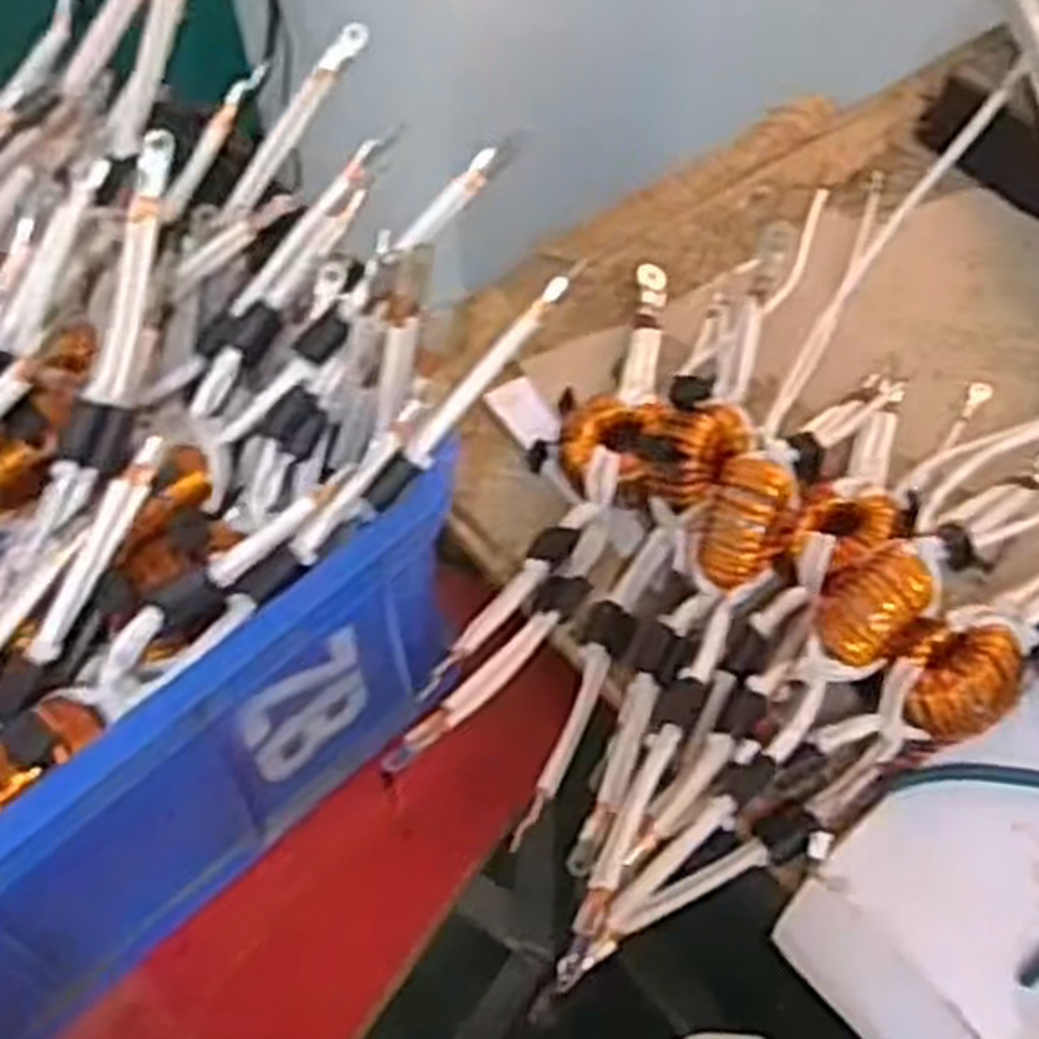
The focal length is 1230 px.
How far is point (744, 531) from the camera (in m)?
0.709
